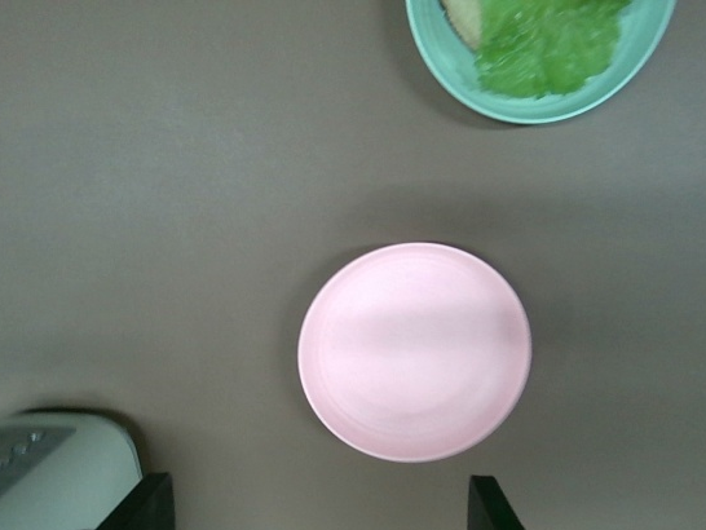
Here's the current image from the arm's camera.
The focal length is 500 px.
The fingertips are twenty-nine centimetres off the tabletop.
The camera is forty-four centimetres above the tabletop.
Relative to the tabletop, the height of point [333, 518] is zero centimetres.
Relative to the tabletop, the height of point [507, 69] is two centimetres.
